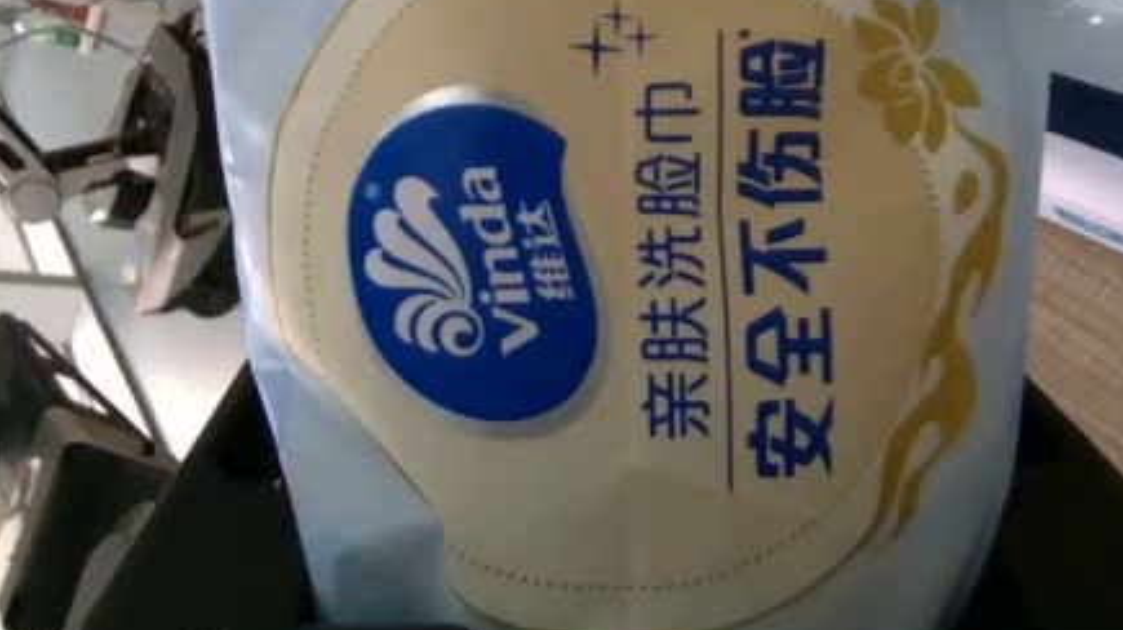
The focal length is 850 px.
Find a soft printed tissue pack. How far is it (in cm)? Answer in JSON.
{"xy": [633, 42], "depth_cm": 5.7}
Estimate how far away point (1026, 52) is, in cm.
6.1
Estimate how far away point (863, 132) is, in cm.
5.8
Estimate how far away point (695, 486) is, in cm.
6.1
